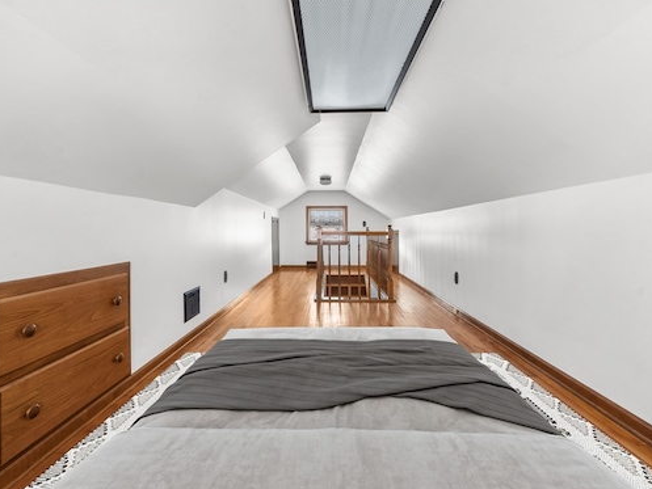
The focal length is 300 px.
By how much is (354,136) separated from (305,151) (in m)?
0.80

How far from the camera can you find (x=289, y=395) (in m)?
1.10

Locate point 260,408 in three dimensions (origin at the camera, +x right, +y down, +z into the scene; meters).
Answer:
(-0.23, 0.56, 1.03)

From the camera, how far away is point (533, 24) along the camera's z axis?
1.27m

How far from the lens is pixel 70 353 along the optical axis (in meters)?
1.60

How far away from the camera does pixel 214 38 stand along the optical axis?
1326mm

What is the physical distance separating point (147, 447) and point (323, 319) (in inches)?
117

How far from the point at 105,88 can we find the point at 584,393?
3127 mm

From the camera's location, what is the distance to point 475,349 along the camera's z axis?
2.79 metres

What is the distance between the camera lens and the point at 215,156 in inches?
93.9

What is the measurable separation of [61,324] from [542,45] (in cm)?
265

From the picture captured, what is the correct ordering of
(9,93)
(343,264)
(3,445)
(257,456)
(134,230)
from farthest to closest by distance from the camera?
(343,264) > (134,230) > (3,445) > (9,93) > (257,456)

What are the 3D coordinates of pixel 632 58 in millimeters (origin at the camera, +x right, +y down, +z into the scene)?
(1190, -724, 1200)

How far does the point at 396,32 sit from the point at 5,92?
165 cm

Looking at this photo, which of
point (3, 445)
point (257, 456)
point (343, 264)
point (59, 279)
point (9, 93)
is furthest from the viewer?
point (343, 264)

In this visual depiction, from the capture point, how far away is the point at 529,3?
1.19 m

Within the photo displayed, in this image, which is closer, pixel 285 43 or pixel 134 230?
pixel 285 43

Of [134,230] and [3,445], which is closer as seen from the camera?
[3,445]

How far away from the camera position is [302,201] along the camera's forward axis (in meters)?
8.30

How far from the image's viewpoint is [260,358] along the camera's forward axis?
134cm

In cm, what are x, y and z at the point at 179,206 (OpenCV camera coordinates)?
(-138, -36, 282)

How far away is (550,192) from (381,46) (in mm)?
1678
